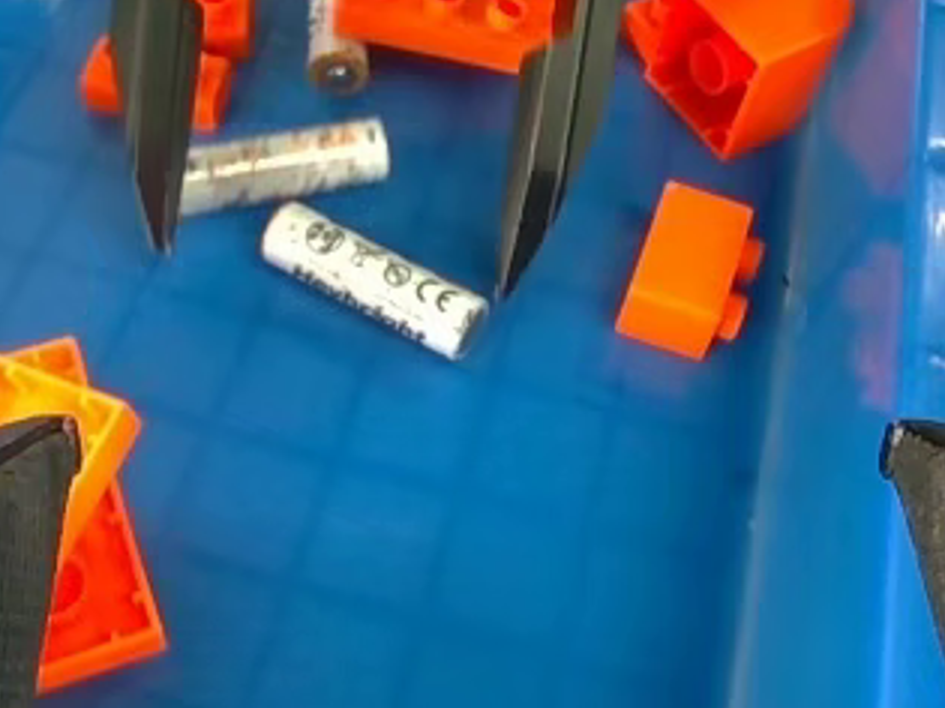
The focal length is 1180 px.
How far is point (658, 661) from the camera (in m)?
0.203
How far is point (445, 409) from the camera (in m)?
0.227
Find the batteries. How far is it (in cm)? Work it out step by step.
Location: (367, 283)
Opposite edges: (267, 226), (472, 332)
Size in the image = sqrt((472 - 267)**2 + (332 - 226)**2) = 231 px
Real size ~ 4.7 cm
Distance from the camera = focal length * real size / size in the image = 1180 * 4.7 / 231 = 24.0 cm
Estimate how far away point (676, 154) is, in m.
0.260
